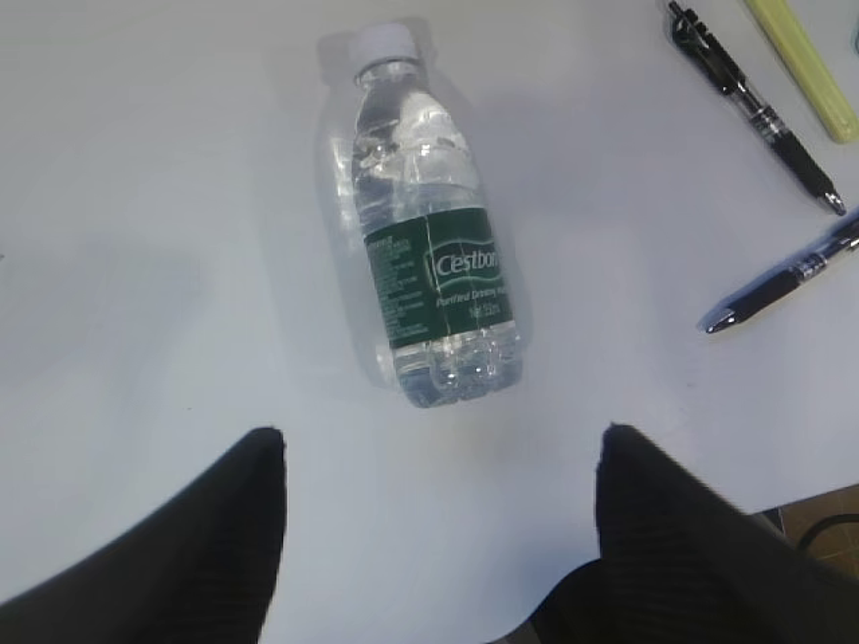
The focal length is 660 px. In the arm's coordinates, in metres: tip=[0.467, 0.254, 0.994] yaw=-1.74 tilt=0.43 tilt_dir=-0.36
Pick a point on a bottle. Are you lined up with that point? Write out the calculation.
Bottle: at (454, 341)
Spot straight below the gripper: (402, 391)
Gap right in the picture: about 0.021 m
Gap up in the picture: about 0.023 m
Picture right, in the arm's axes = (cos(yaw), sin(yaw)) = (cos(-1.74), sin(-1.74)) = (-0.168, -0.986)
Picture up, in the arm's axes = (-sin(yaw), cos(yaw)) = (0.986, -0.168)
Move = gap right * picture right + gap up * picture up = 0.021 * (-0.168, -0.986) + 0.023 * (0.986, -0.168) = (0.019, -0.025) m
New position = tip + move = (0.467, 0.254) + (0.019, -0.025) = (0.486, 0.229) m
Distance to move = sqrt(0.019^2 + (-0.025)^2) = 0.031 m
Lined up (within 0.02 m)? 0.031 >= 0.02, so no
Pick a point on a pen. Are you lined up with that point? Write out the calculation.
Pen: at (693, 39)
Spot straight below the gripper: (402, 391)
Gap right in the picture: about 0.152 m
Gap up in the picture: about 0.182 m
Picture right, in the arm's axes = (cos(yaw), sin(yaw)) = (cos(-1.74), sin(-1.74)) = (-0.168, -0.986)
Picture up, in the arm's axes = (-sin(yaw), cos(yaw)) = (0.986, -0.168)
Move = gap right * picture right + gap up * picture up = 0.152 * (-0.168, -0.986) + 0.182 * (0.986, -0.168) = (0.154, -0.180) m
New position = tip + move = (0.467, 0.254) + (0.154, -0.180) = (0.621, 0.074) m
Distance to move = sqrt(0.154^2 + (-0.180)^2) = 0.237 m
Lined up (within 0.02 m)? 0.237 >= 0.02, so no
